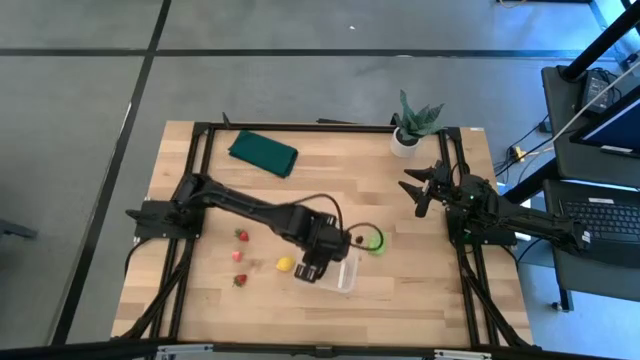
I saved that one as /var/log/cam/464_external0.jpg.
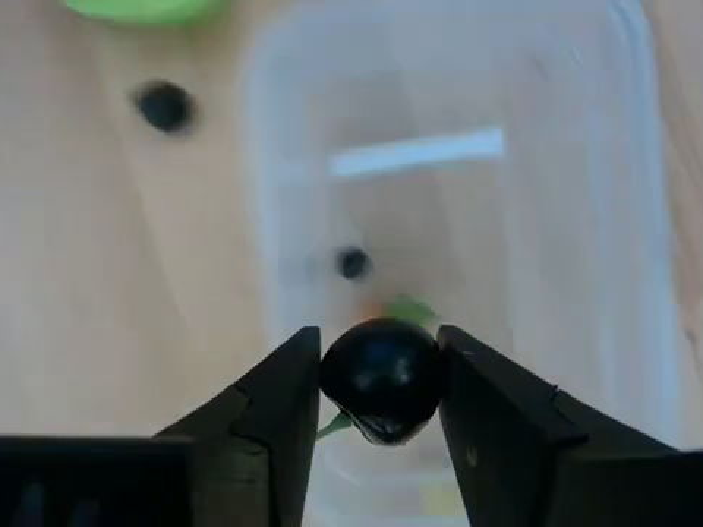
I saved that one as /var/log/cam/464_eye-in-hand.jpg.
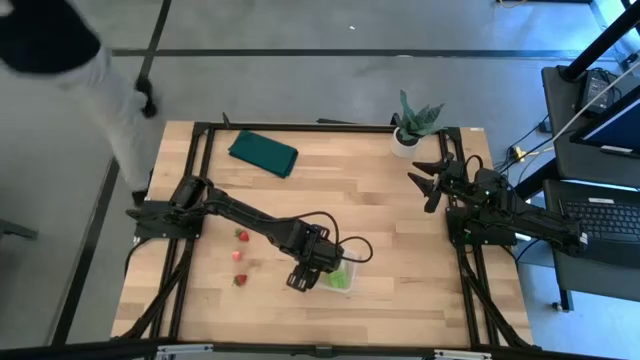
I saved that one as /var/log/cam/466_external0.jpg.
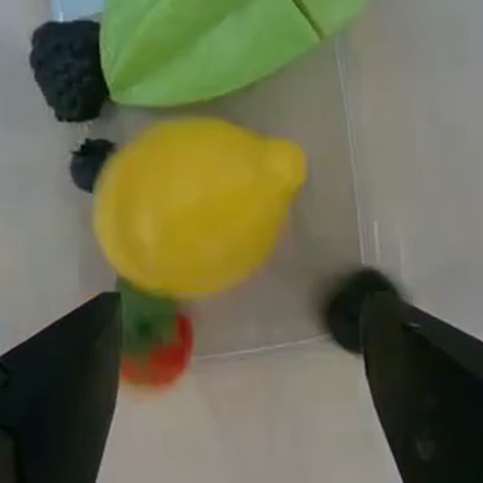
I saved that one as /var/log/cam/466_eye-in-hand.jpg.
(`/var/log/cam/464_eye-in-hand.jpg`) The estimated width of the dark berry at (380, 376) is twenty-three millimetres.
